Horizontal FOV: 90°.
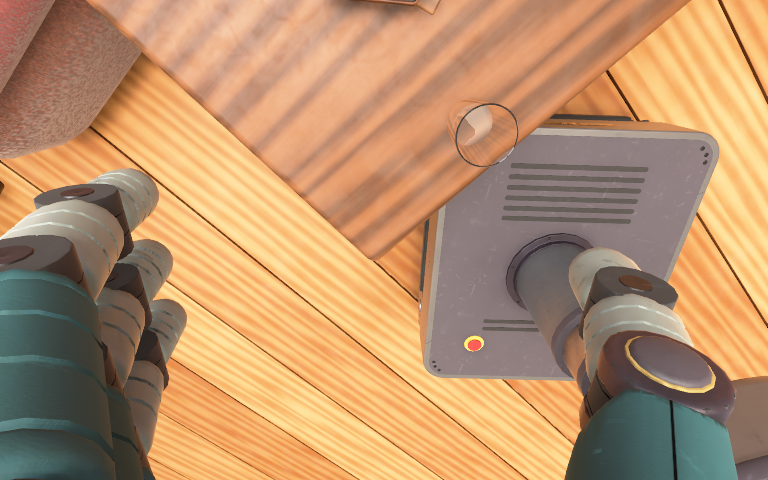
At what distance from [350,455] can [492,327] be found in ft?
3.262

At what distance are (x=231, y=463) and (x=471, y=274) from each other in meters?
1.370

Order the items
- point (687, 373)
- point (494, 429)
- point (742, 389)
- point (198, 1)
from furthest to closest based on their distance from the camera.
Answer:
point (494, 429)
point (198, 1)
point (742, 389)
point (687, 373)

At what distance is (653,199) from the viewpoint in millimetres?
777

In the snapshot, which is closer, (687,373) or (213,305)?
(687,373)

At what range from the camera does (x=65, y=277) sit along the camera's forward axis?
9.7 cm

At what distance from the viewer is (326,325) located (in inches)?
49.67

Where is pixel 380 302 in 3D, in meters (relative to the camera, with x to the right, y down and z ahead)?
(-0.011, 0.199, 1.222)

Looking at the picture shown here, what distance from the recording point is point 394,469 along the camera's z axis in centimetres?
158.5

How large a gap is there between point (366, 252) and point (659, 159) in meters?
0.597

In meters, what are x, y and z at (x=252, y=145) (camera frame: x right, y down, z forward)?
(-0.196, -0.141, 0.571)

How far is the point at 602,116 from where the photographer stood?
0.868 metres

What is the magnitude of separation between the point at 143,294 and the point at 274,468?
1.721 meters

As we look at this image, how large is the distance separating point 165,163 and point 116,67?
0.268m

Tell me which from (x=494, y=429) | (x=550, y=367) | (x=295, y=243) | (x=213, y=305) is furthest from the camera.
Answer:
(x=494, y=429)

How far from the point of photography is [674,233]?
31.87 inches

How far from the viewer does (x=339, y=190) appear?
60.1 cm

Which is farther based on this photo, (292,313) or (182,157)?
(292,313)

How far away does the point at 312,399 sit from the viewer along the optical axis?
55.47 inches

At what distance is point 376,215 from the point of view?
619mm

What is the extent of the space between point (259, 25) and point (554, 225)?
650mm

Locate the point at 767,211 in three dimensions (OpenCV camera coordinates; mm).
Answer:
(1088, -81, 1088)
